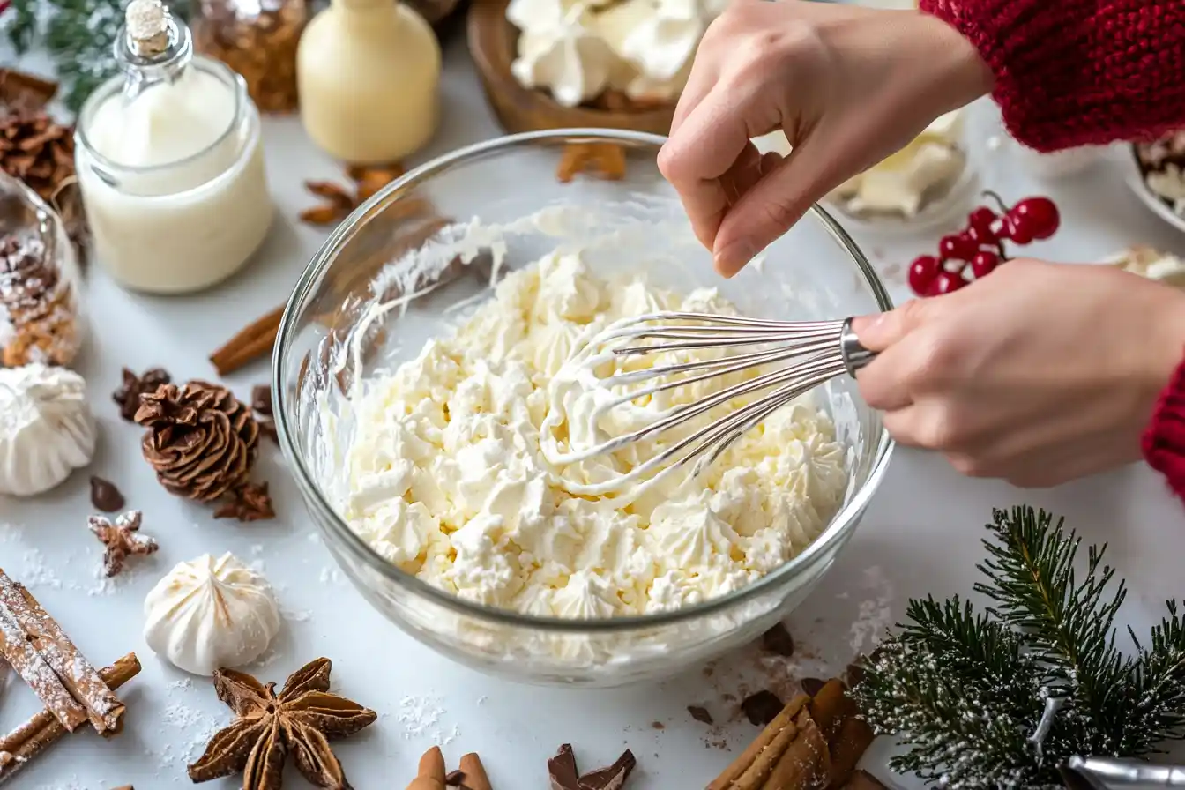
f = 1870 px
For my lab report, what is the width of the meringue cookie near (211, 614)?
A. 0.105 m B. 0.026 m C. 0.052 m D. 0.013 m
C.

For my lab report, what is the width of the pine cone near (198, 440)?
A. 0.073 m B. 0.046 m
B.

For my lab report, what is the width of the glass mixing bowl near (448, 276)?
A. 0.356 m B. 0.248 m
B.

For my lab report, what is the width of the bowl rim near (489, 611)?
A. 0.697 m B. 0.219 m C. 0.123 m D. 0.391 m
B.

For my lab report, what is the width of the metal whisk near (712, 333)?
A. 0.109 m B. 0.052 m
B.

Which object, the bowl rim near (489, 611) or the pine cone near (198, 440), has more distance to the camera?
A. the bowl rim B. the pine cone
B.

